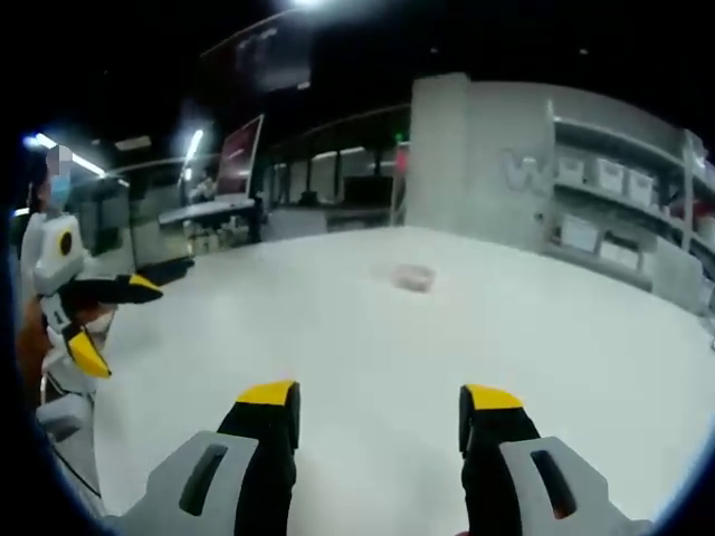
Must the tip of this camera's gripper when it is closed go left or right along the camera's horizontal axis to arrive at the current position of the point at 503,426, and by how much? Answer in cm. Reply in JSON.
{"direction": "right", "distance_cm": 3.4}

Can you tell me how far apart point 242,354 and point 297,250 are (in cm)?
42.0

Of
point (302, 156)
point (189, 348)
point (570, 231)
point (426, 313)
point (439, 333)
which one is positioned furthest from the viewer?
point (302, 156)

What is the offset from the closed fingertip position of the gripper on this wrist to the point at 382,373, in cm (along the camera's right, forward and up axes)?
(-0.3, 7.0, -3.0)

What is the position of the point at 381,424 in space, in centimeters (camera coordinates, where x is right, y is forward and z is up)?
(0.6, 14.4, -10.5)

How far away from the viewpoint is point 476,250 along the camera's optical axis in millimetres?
738

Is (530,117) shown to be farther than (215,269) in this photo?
Yes

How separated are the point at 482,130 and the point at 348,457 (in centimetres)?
291.5

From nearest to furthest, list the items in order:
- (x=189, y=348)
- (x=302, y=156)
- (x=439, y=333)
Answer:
1. (x=189, y=348)
2. (x=439, y=333)
3. (x=302, y=156)

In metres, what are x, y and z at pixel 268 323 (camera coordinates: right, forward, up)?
(-0.125, 0.260, -0.055)

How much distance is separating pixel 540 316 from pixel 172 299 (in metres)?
0.589

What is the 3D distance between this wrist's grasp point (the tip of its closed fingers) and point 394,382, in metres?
0.070

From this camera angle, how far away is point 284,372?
0.187m

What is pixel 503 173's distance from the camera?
2117 millimetres

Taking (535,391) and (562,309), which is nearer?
(535,391)

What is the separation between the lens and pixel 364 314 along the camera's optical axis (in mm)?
299

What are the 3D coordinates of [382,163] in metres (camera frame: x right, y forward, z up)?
(0.132, 3.088, 1.615)

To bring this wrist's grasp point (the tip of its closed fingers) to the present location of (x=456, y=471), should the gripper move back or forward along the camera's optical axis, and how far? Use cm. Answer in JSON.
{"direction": "back", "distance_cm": 2.4}

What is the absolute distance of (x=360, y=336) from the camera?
0.824 feet

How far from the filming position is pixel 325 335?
0.248m

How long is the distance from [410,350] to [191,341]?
0.798 ft

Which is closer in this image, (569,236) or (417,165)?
(569,236)

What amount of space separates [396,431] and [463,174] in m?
2.674

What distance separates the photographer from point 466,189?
7.657 feet

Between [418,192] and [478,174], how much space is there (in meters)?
0.739

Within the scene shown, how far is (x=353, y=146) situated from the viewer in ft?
10.459

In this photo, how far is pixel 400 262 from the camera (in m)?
0.534
